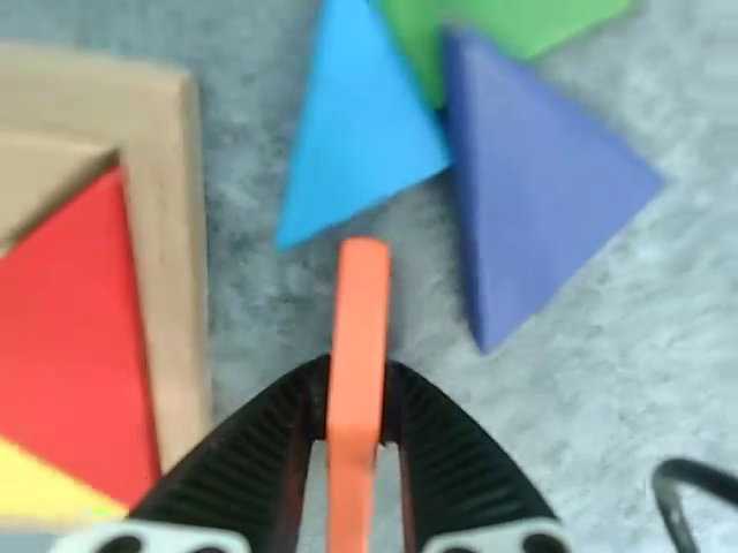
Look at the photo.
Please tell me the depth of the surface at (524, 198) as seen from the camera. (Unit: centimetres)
around 9 centimetres
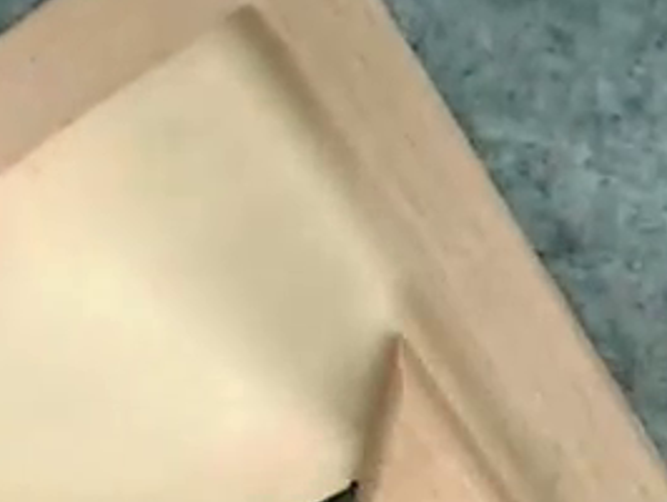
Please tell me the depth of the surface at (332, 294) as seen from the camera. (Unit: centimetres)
around 12 centimetres
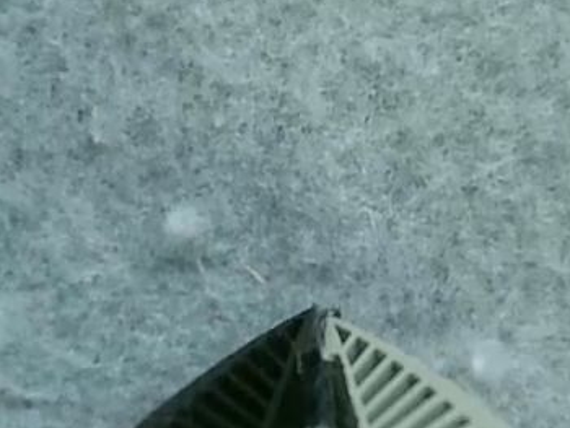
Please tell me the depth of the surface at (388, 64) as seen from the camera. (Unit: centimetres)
around 13 centimetres
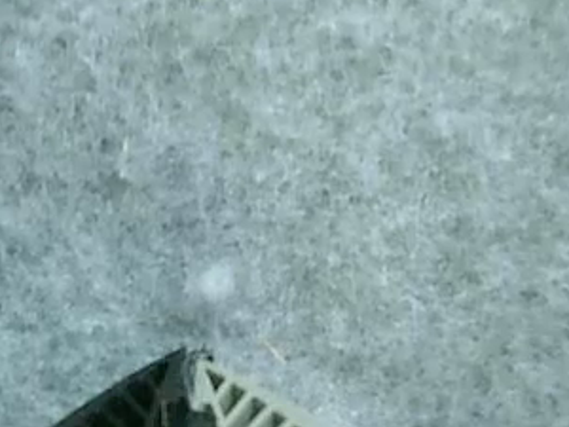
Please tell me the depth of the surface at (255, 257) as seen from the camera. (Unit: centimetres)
around 13 centimetres
